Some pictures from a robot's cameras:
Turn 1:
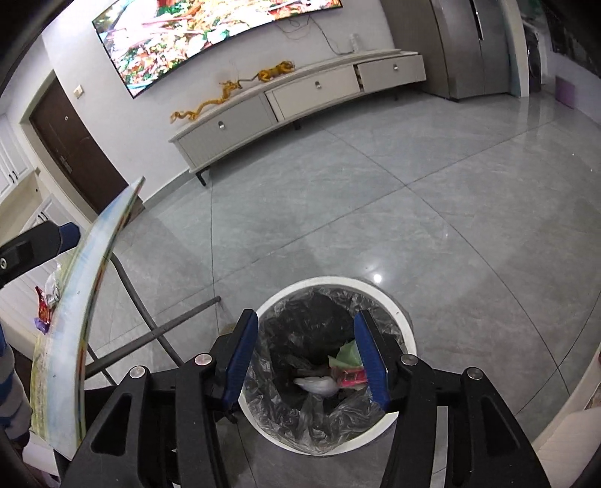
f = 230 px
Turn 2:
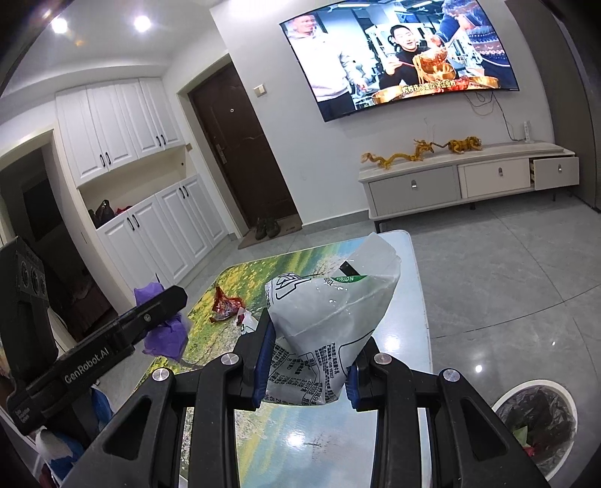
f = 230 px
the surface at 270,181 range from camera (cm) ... 246.0
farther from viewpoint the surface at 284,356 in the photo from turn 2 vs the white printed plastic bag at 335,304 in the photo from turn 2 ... surface at 284,356 in the photo from turn 2
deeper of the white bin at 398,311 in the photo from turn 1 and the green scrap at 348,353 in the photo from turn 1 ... green scrap
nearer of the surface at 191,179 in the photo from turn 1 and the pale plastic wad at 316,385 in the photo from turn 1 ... pale plastic wad at 316,385 in the photo from turn 1
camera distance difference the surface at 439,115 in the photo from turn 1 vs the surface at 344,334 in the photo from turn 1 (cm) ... 66.4
